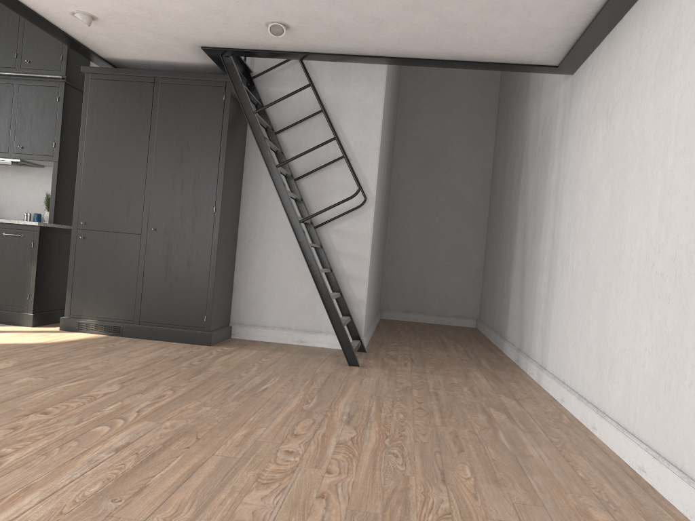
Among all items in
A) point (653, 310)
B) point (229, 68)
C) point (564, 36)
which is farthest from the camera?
point (229, 68)

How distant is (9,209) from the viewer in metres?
6.10

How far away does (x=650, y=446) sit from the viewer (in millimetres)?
2697

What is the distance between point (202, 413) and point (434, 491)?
4.41 ft

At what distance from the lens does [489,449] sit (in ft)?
9.57

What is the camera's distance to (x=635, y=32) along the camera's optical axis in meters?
3.37

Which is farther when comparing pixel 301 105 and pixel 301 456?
pixel 301 105

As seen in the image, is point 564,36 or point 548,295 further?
point 548,295

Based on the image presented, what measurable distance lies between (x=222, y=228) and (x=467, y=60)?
8.21 ft

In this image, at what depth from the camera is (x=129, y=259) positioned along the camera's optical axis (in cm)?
534

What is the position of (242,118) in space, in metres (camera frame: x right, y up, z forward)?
(-0.99, 1.39, 5.66)

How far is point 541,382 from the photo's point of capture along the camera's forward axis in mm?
4715

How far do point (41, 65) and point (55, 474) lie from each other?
4725 mm

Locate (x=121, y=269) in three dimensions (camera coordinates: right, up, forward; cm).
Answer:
(-201, -4, 535)

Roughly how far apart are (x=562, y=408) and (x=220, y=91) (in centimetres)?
376

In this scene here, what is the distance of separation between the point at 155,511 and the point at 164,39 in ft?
12.8

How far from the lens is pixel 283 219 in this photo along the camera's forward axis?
19.1 ft

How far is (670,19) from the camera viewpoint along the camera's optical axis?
290 cm

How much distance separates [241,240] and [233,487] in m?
3.89

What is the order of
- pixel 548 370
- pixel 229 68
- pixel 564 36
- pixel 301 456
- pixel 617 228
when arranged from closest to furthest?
1. pixel 301 456
2. pixel 617 228
3. pixel 564 36
4. pixel 548 370
5. pixel 229 68

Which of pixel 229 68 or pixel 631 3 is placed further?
pixel 229 68

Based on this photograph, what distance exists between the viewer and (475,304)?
9.16 meters

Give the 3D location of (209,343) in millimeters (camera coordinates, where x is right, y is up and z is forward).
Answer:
(-1203, -679, 5243)
